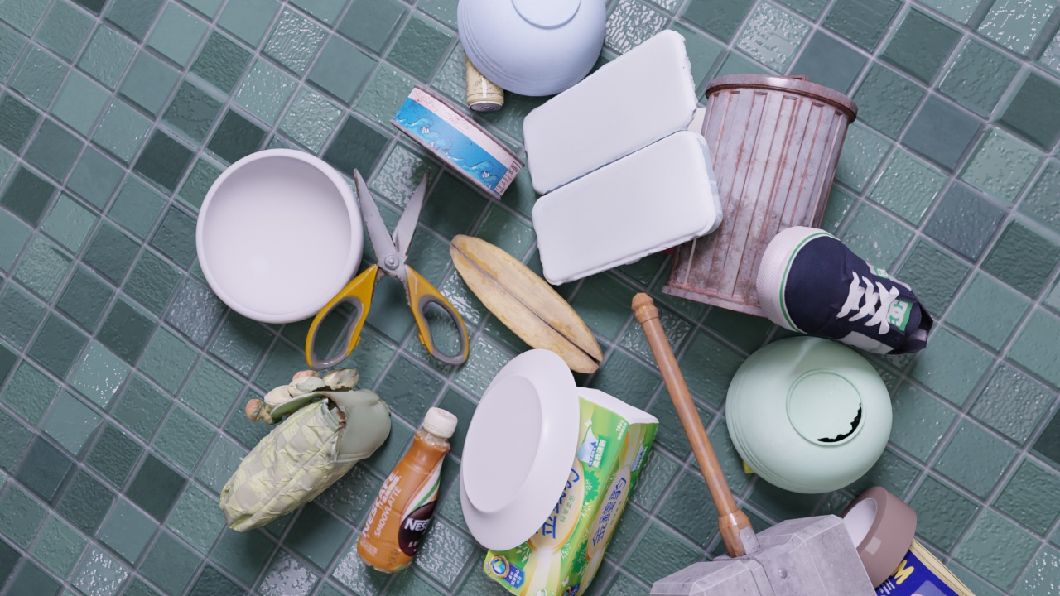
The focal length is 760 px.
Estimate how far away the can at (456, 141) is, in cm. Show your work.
Edges: (404, 100), (512, 181)
Real size: about 13.1 cm
Apparent size = sqrt((512 - 404)^2 + (181 - 100)^2) = 135 px
Distance from the camera = focal length * real size / apparent size = 760 * 13.1 / 135 = 73.7 cm
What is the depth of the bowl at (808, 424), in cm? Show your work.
Edges: (725, 414), (892, 414)
Real size: about 15.3 cm
Apparent size = 892 - 725 = 167 px
Distance from the camera = focal length * real size / apparent size = 760 * 15.3 / 167 = 69.6 cm
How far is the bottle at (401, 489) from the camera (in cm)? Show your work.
Edges: (448, 411), (375, 570)
Real size: about 17.7 cm
Apparent size = sqrt((448 - 375)^2 + (570 - 411)^2) = 175 px
Distance from the camera = focal length * real size / apparent size = 760 * 17.7 / 175 = 76.9 cm
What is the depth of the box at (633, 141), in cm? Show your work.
Edges: (596, 70), (638, 260)
Real size: about 18.0 cm
Apparent size = sqrt((638 - 596)^2 + (260 - 70)^2) = 195 px
Distance from the camera = focal length * real size / apparent size = 760 * 18.0 / 195 = 70.2 cm
